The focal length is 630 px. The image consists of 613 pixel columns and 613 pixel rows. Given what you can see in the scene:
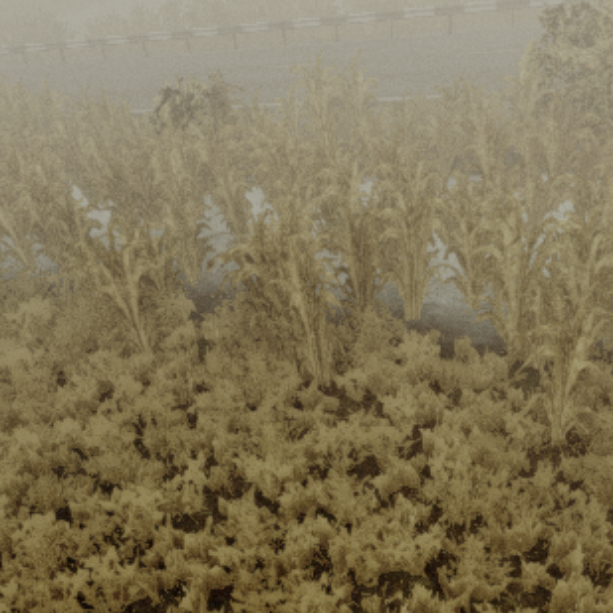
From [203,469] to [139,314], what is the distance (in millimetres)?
2424

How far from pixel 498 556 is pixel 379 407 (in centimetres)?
255

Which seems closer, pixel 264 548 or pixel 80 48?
pixel 264 548

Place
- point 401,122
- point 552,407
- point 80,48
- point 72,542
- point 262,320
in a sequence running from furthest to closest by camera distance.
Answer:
point 80,48 > point 401,122 > point 262,320 > point 552,407 > point 72,542

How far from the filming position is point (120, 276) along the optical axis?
7898 millimetres

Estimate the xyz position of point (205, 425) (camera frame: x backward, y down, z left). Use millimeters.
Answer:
(-6973, 1350, 1125)

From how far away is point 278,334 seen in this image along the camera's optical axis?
788cm

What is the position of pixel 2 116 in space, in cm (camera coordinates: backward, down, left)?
(-1681, -480, 780)

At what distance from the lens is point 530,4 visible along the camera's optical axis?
21.0 metres

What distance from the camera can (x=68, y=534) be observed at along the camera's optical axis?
5769 millimetres

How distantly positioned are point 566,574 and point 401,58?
1713cm

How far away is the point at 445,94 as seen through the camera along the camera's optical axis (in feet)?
40.7

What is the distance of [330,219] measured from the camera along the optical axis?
33.9 ft

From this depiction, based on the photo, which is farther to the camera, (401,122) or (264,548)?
(401,122)

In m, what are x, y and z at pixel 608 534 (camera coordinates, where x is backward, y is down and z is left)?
(-5.37, 2.00, -2.63)

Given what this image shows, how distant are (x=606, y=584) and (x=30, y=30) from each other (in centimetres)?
3172

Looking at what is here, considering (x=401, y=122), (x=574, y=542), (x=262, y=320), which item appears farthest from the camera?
(x=401, y=122)

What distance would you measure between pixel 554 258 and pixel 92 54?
26260 mm

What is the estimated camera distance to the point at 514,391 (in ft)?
22.7

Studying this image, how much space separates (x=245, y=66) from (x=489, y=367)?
16895 millimetres

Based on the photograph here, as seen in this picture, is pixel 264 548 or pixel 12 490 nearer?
pixel 264 548

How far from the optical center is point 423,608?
16.3 feet

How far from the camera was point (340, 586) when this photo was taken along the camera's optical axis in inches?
209
